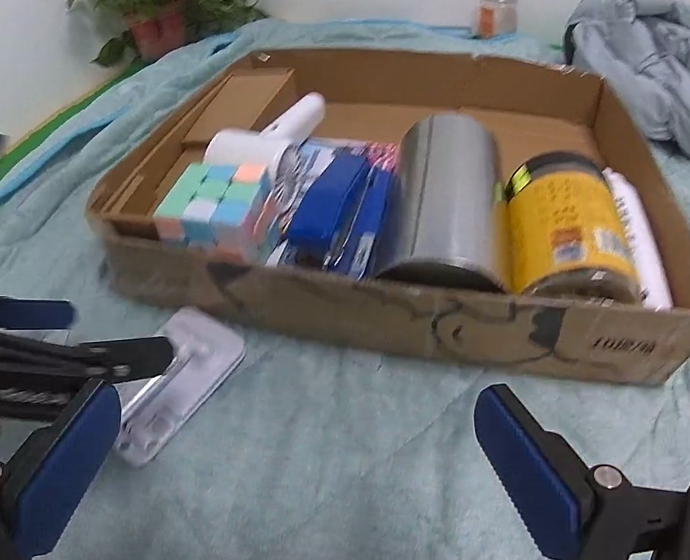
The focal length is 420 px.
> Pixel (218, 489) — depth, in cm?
around 21.3 centimetres
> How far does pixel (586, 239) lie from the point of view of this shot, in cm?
around 20.1 centimetres
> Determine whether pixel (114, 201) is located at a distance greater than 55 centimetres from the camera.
nope
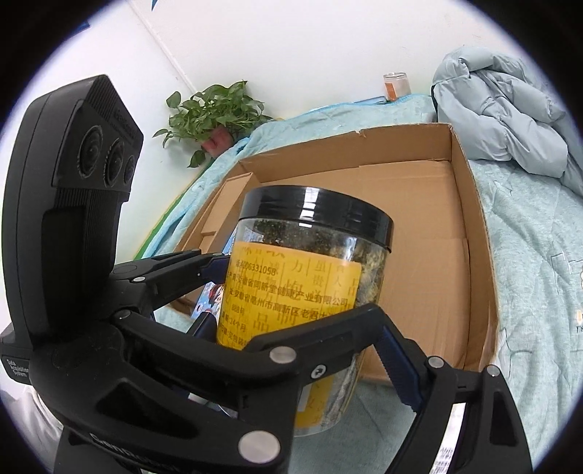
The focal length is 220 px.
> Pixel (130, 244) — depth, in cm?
around 73.7 centimetres
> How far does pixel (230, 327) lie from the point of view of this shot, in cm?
around 9.9 centimetres
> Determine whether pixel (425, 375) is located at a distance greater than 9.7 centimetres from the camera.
nope
